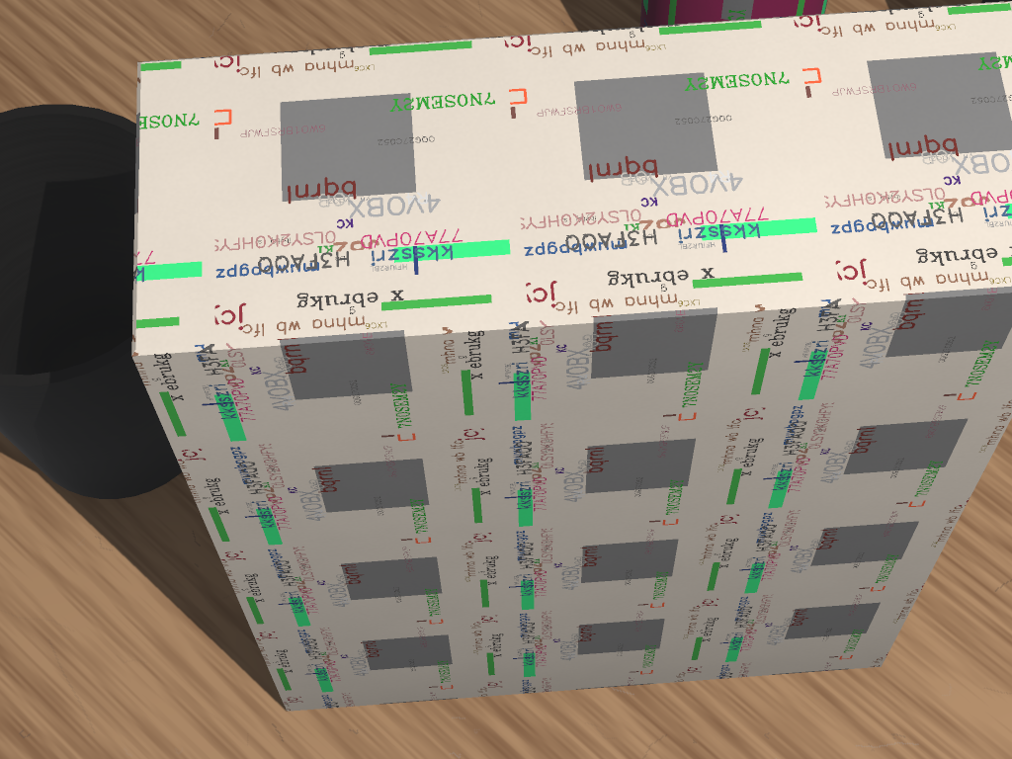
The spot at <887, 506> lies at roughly 40 cm from the camera.
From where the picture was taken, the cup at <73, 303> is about 54 cm away.
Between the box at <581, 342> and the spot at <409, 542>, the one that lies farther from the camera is the spot at <409, 542>.
